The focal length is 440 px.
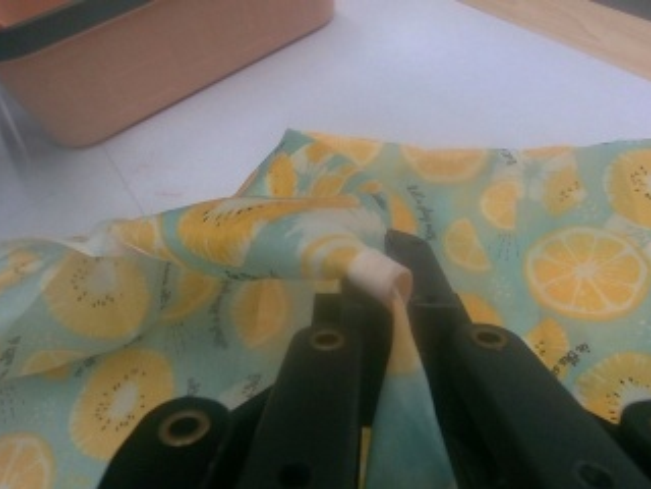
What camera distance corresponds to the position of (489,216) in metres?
0.218

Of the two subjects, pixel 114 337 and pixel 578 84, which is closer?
pixel 114 337

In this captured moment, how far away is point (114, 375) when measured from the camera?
19.2 centimetres

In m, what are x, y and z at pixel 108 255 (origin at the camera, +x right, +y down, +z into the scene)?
(-0.090, 0.005, 0.185)

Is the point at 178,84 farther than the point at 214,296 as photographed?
Yes

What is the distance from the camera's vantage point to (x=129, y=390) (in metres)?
0.189

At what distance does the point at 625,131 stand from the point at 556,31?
139 mm

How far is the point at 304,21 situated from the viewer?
34.5cm

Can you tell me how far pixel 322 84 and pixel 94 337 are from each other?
221 millimetres

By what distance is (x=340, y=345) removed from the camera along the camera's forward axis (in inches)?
2.83

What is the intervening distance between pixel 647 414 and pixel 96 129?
33.6 cm

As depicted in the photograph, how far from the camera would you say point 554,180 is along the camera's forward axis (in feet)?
0.722

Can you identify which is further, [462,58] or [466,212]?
[462,58]

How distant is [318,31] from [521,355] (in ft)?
1.155

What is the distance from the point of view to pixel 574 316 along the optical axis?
0.589 feet

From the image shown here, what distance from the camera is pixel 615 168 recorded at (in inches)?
8.23

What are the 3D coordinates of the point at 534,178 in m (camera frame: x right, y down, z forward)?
(0.108, -0.034, 0.225)

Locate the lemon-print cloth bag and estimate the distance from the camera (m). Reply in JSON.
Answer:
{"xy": [562, 245], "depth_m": 0.199}
